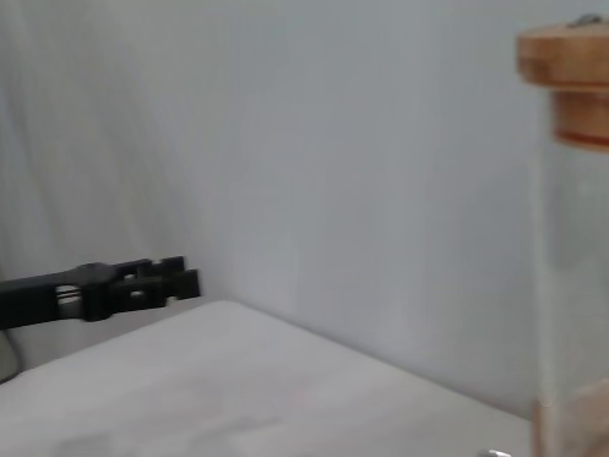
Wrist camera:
Operator: Quick check: how far is the spot at (267,196) from the spot at (302,33) in inches?
Robot: About 7.4 in
Operator: What is the direct line distance between the spot at (440,210) and the spot at (6,87) in inches?
Robot: About 38.5 in
Operator: Please compute the straight-line distance between the spot at (130,148) and the spot at (480,335). [inches]
Robot: About 22.9 in
Operator: Camera distance of the spot at (302,33) in inches?
Robot: About 26.2 in
Operator: Of the two, the spot at (6,87) and the spot at (440,210), which is closest to the camera?
Robot: The spot at (440,210)
Operator: At what distance from the camera does the spot at (267,196) appear in inches?
Robot: About 30.9 in
